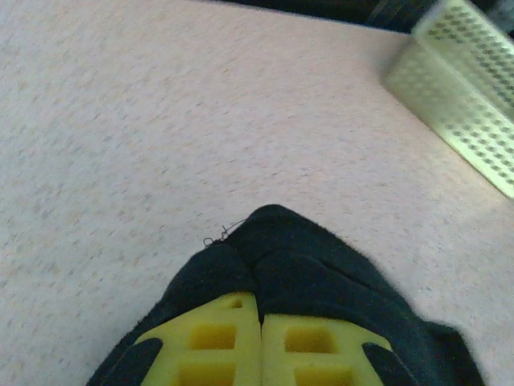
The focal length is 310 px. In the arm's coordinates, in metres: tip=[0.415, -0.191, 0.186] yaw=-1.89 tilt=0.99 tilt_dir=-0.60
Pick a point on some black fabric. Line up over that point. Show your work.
Black fabric: pixel (297, 258)
Going straight down, the gripper lands at: (174, 329)
Error right in the picture ≈ 0.006 m
Error up in the picture ≈ 0.013 m
Picture right, in the arm's axes = (cos(yaw), sin(yaw)) = (cos(-1.89), sin(-1.89)) = (-0.314, -0.949)
Picture up, in the arm's axes = (-sin(yaw), cos(yaw)) = (0.949, -0.314)
Move = error right * picture right + error up * picture up = 0.006 * (-0.314, -0.949) + 0.013 * (0.949, -0.314) = (0.010, -0.010) m
Goal = tip + move = (0.415, -0.191) + (0.010, -0.010) = (0.425, -0.201) m
Distance to move = sqrt(0.010^2 + (-0.010)^2) = 0.014 m
Lined up already (within 0.02 m)? 0.014 < 0.02, so yes
